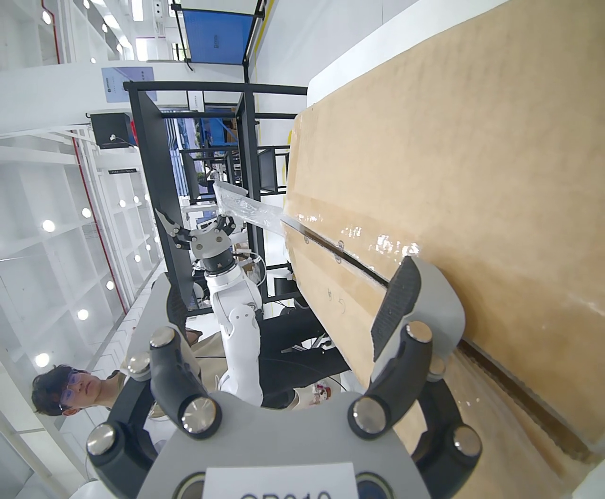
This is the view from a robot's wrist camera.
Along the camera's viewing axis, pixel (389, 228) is 12.3 cm out.
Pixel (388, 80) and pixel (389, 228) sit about 8.2 cm from each other.
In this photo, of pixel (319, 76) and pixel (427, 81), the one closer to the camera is pixel (427, 81).
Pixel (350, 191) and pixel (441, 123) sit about 7.1 cm from each other.
